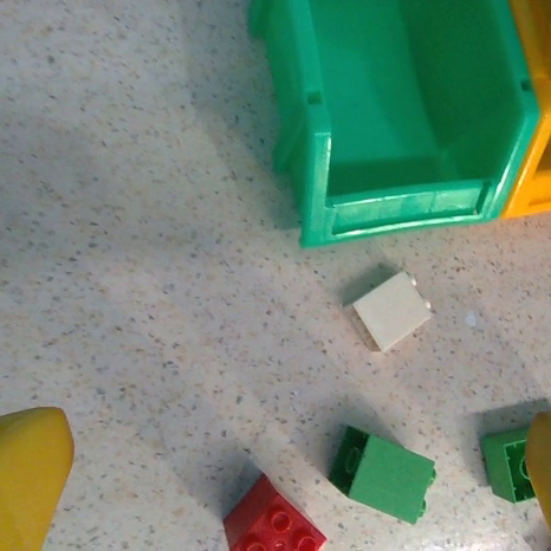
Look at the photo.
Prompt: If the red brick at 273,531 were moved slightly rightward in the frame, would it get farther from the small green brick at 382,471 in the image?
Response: no

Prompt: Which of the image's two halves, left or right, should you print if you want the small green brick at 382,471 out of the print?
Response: left

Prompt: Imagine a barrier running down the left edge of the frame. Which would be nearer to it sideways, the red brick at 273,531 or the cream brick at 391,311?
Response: the red brick

